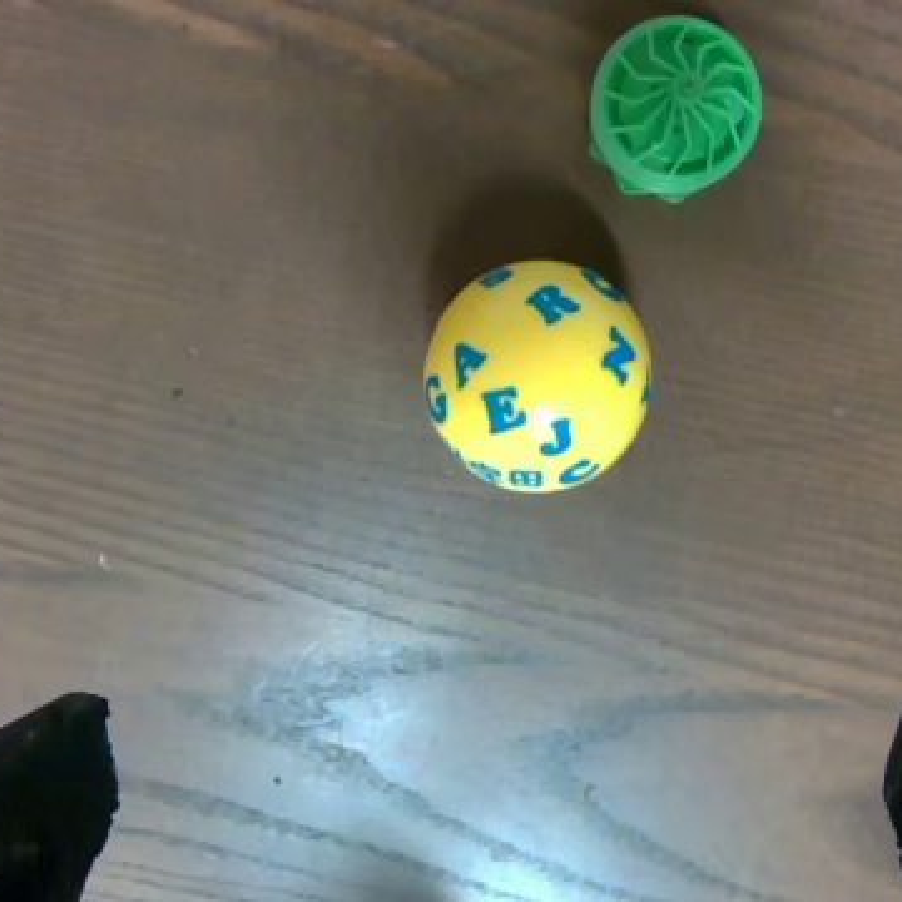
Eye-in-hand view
Question: If the image were rotated 180 degrees, which side of the green round toy would the ball be on, left or right?
Answer: right

Question: Measured horizontally, which side edge of the photo is a shorter distance from the green round toy: left or right?
Answer: right

Question: A curtain is lowered over the photo from its top edge. Which of the green round toy or the ball gets covered first?
Answer: the green round toy

